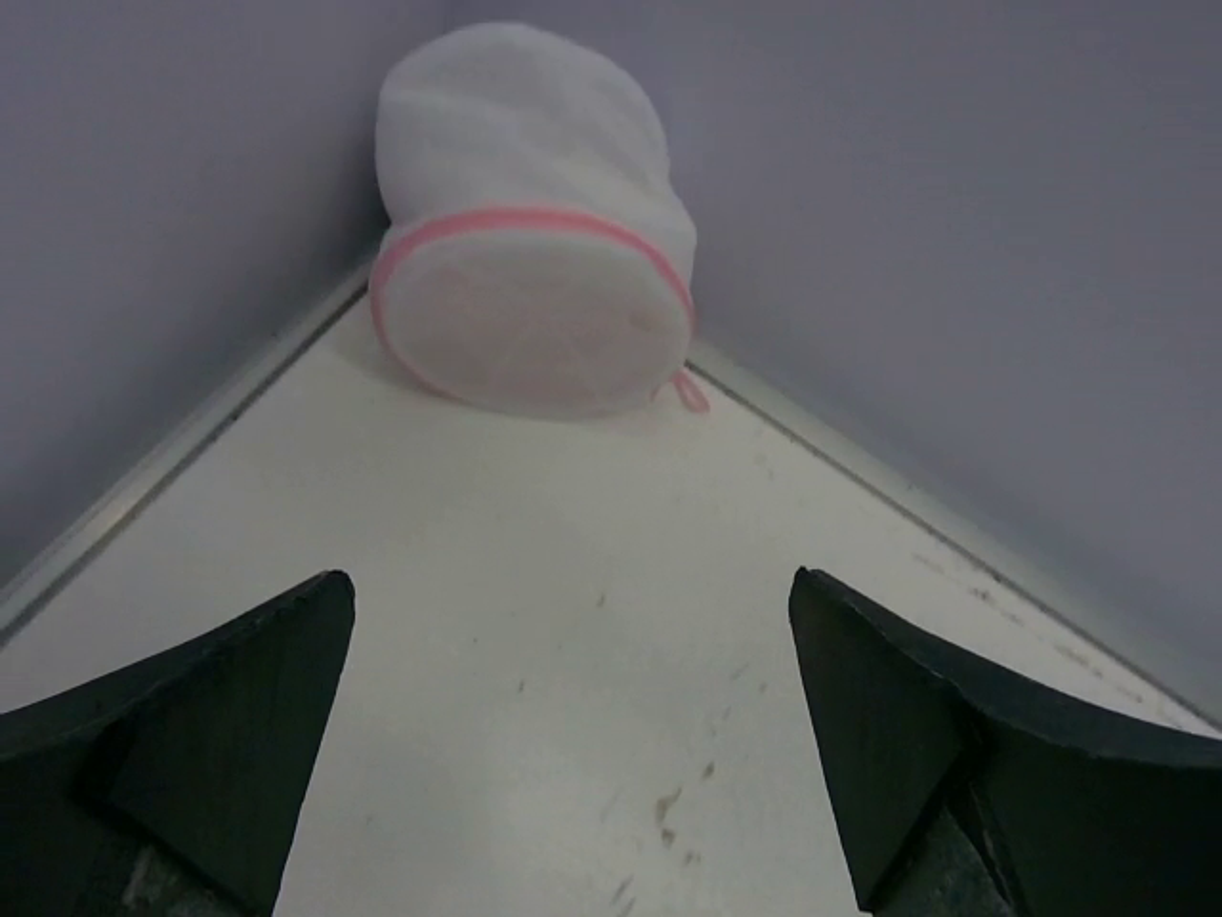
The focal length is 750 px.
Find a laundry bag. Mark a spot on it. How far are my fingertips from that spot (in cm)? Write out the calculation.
Where the fingertips would meet: at (582, 587), depth ~ 14.8 cm
Laundry bag: at (531, 277), depth ~ 33.3 cm
Ahead = object depth - fingertip depth = 33.3 - 14.8 = 18.5 cm
Right of the fingertips ~ -3.3 cm
Down from the fingertips ~ -10.8 cm
Straight-line distance = sqrt(ahead**2 + right**2 + down**2) = sqrt(18.5**2 + (-3.3)**2 + (-10.8)**2) = 21.7 cm
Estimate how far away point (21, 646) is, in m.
0.328
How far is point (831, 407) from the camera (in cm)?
48.6
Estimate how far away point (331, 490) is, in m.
0.391
